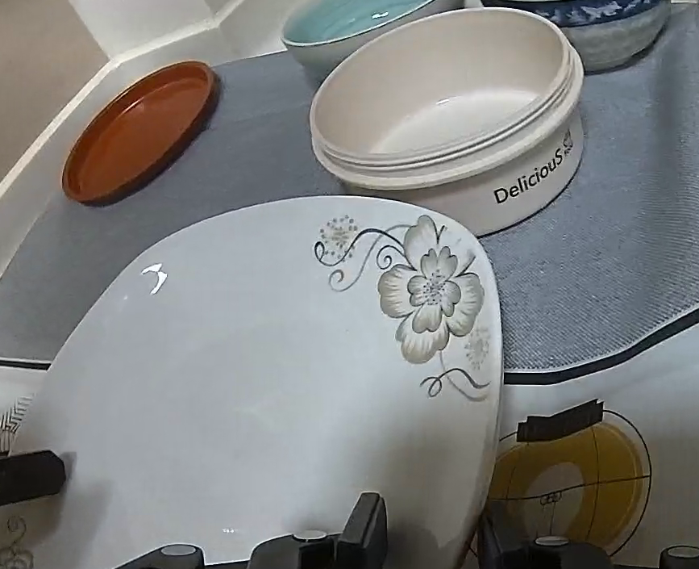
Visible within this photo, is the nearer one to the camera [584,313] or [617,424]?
[617,424]

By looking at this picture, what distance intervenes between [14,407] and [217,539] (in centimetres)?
21.8

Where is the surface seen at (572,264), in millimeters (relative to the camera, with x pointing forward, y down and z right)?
(218, -9, 83)

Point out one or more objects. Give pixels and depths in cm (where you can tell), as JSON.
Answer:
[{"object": "cream bowl", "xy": [447, 114], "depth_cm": 30.4}, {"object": "brown plate", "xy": [141, 134], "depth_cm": 46.3}, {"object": "teal bowl", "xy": [371, 13]}]

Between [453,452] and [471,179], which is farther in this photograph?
[471,179]

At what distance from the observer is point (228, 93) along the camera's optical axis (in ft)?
1.456

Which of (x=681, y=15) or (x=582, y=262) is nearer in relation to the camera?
(x=582, y=262)

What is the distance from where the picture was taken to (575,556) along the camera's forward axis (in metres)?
0.084

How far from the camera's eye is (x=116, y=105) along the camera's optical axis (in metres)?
0.494

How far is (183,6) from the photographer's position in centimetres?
46.6

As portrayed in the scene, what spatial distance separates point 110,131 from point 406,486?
1.468 feet

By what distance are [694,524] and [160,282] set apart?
212 mm

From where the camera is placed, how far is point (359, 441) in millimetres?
182

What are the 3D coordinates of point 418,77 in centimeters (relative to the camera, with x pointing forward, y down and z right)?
(29.9, -10.8, 3.2)

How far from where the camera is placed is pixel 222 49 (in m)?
0.480

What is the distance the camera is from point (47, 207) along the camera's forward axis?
0.463 m

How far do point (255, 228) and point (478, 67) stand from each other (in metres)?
0.142

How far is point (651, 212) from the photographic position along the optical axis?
0.677ft
